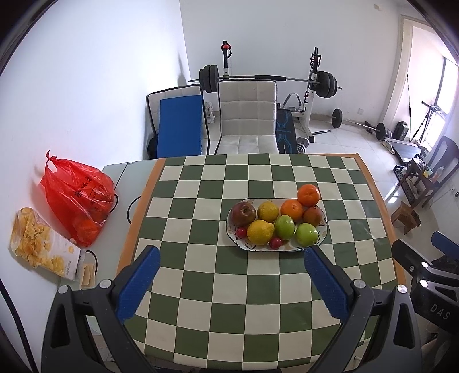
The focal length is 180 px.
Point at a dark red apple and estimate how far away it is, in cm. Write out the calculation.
Pixel: (243, 211)
Edges: (231, 216), (256, 211)
Size in the image = √((256 - 231)² + (216 - 211)²) = 25 px
Physical size ≈ 6.2 cm
Depth = focal length · physical size / size in the image = 180 · 6.2 / 25 = 44.6 cm
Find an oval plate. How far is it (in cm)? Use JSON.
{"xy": [244, 244], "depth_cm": 42.0}
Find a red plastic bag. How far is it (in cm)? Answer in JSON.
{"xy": [80, 193], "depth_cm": 38.7}
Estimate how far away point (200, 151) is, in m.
1.054
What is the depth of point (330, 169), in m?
0.578
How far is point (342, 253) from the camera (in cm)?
39.0
